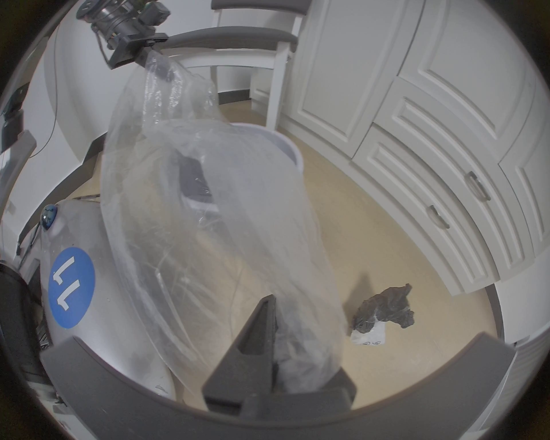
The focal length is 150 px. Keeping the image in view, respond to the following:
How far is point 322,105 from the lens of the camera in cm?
51.7

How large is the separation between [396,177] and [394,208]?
132 millimetres

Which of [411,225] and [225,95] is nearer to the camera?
[411,225]

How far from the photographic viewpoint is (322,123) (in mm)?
567

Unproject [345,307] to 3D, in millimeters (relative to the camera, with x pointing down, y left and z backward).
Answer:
(229, -185, -335)

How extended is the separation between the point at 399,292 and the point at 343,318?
16.3 cm

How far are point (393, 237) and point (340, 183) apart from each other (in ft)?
0.997

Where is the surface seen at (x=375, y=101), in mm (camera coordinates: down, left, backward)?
(-399, -338, -352)

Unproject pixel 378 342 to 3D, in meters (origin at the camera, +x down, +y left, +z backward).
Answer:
(0.291, -0.249, -0.245)

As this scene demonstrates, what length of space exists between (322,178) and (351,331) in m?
0.537

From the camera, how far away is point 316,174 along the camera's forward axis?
0.593m

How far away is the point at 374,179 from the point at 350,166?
0.392 ft

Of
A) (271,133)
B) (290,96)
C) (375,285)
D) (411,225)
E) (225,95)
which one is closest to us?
(271,133)

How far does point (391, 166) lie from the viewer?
17.00 inches

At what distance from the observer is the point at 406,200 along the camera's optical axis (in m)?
0.438

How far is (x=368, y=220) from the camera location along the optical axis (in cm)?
50.0

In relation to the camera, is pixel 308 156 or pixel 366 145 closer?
pixel 366 145

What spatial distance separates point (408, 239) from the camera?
1.593 ft

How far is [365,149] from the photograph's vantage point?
482 millimetres

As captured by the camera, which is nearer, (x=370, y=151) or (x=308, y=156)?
(x=370, y=151)

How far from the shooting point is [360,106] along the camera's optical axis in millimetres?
404

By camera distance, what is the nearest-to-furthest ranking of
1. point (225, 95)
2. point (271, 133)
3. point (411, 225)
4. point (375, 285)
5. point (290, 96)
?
1. point (271, 133)
2. point (375, 285)
3. point (411, 225)
4. point (290, 96)
5. point (225, 95)

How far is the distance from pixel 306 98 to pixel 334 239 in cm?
62.4
